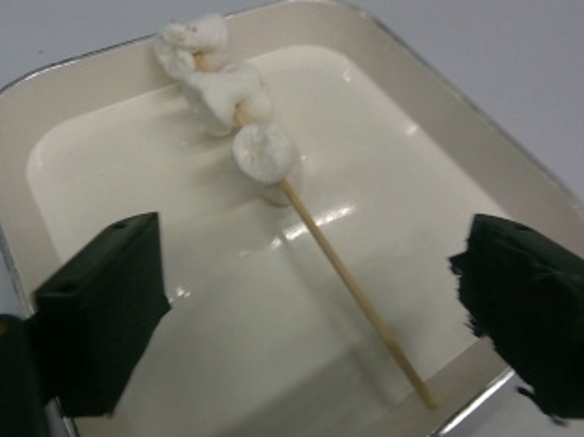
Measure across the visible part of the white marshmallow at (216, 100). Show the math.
True span ~ 2.5 cm
Opposite edges: (191, 108), (263, 87)
Apparent span = sqrt((263 - 191)**2 + (108 - 87)**2) = 75 px
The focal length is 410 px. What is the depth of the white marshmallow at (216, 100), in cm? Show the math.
Distance = focal length * true span / apparent span = 410 * 2.5 / 75 = 13.7 cm
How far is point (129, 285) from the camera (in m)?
0.073
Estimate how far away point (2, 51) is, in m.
0.163
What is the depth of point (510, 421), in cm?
10.9
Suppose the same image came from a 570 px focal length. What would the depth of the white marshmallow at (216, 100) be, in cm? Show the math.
Distance = focal length * true span / apparent span = 570 * 2.5 / 75 = 19.0 cm
